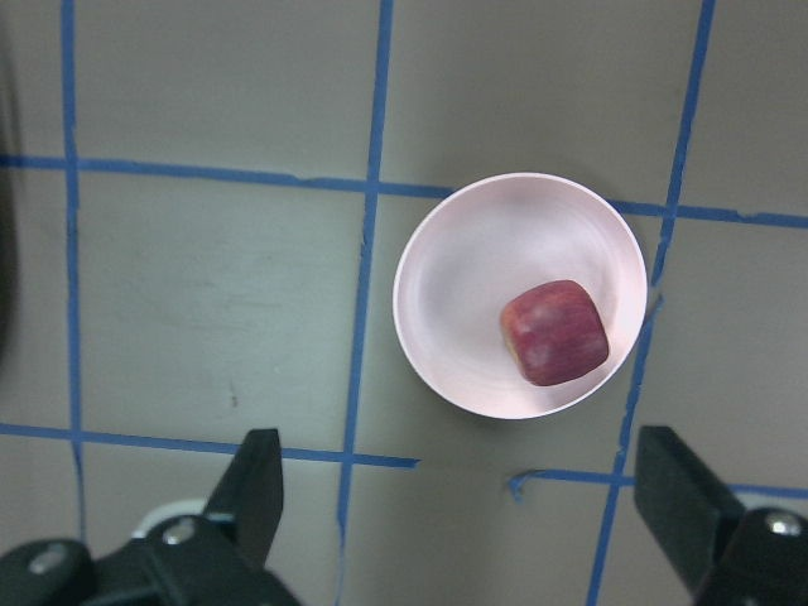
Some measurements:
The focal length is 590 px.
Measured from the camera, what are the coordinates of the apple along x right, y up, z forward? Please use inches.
[3.7, -0.9, 15.5]
